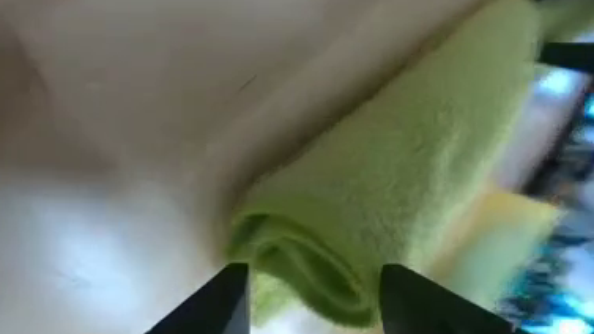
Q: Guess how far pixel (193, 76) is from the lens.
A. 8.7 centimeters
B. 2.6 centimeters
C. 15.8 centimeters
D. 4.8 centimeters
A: A.
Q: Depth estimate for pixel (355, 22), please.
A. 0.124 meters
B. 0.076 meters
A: A.
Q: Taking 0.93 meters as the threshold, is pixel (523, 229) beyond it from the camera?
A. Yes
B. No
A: B.
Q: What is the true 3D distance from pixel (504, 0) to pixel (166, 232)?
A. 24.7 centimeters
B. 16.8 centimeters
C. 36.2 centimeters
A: B.
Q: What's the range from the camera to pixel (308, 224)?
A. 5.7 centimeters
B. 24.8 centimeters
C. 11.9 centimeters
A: C.
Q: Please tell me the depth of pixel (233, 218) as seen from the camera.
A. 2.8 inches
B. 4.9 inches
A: B.
